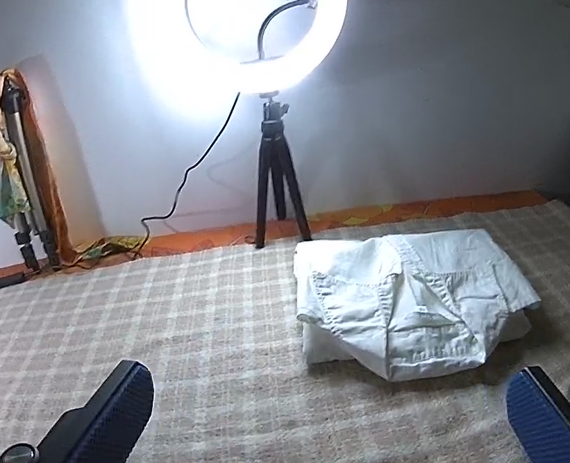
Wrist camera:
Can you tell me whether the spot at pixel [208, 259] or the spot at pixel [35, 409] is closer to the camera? The spot at pixel [35, 409]
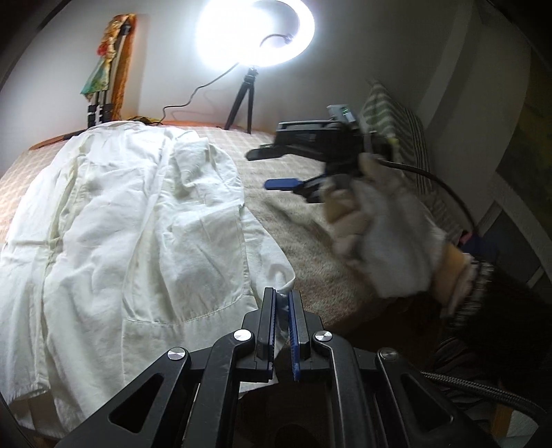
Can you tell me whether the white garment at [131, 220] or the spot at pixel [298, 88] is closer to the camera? The white garment at [131, 220]
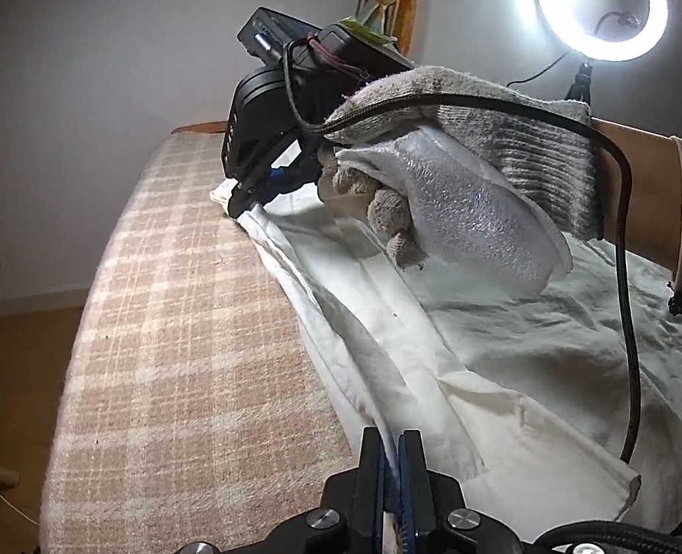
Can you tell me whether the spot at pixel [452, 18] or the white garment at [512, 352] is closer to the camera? The white garment at [512, 352]
